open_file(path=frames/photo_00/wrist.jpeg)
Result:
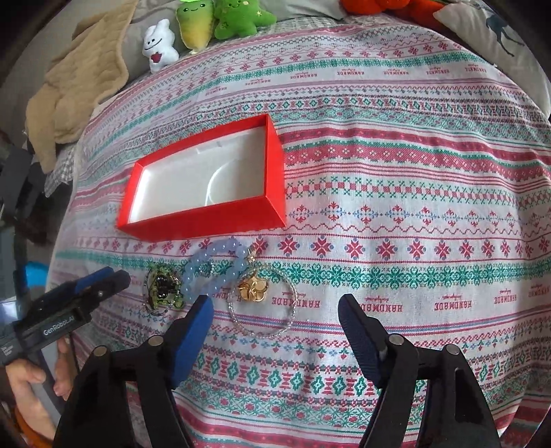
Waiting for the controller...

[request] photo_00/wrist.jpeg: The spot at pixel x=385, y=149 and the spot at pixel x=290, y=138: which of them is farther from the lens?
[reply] The spot at pixel x=290, y=138.
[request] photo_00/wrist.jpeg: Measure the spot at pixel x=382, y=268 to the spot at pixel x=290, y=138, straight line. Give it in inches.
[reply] Roughly 6.5 inches.
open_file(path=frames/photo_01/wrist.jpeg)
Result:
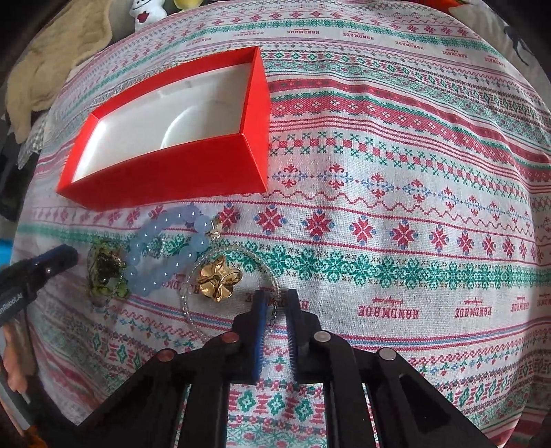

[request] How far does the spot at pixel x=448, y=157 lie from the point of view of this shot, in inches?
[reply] Roughly 4.7 inches.
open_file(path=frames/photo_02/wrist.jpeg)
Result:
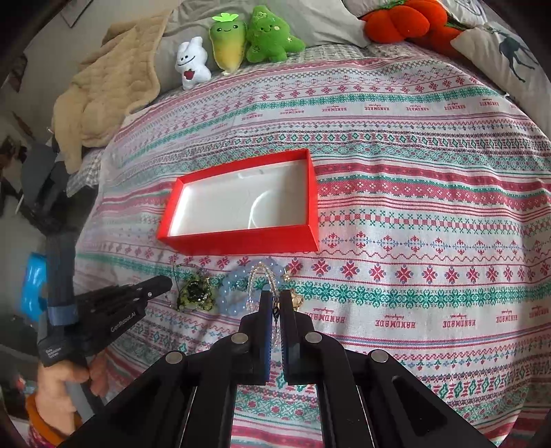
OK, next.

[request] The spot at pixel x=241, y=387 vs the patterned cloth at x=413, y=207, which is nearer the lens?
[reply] The spot at pixel x=241, y=387.
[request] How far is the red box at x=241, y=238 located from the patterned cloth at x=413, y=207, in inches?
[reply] Roughly 7.4 inches.
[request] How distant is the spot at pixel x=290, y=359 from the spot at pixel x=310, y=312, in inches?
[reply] Roughly 5.1 inches.
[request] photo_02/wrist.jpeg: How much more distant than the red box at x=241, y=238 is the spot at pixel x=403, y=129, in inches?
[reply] Roughly 1.5 inches.
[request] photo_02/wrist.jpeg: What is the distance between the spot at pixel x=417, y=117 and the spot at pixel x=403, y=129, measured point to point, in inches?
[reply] Roughly 1.6 inches.
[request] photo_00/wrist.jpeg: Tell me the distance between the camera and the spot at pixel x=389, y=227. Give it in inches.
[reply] Roughly 6.5 inches.
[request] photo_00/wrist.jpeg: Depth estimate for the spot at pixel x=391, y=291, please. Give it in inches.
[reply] Roughly 6.1 inches.
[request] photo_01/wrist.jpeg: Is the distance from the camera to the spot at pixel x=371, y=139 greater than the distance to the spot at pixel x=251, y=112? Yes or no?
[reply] Yes.
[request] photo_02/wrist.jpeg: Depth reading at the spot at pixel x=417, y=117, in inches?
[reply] Roughly 9.2 inches.
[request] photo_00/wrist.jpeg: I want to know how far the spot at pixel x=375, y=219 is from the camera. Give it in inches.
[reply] Roughly 6.8 inches.
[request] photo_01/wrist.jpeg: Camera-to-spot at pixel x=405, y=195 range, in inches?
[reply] Roughly 4.7 inches.
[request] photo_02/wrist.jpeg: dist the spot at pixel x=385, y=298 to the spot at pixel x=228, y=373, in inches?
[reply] Roughly 6.8 inches.
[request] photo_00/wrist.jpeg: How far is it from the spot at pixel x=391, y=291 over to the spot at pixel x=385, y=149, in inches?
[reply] Roughly 5.5 inches.
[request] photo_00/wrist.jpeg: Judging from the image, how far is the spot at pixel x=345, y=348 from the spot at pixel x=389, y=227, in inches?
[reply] Roughly 4.2 inches.
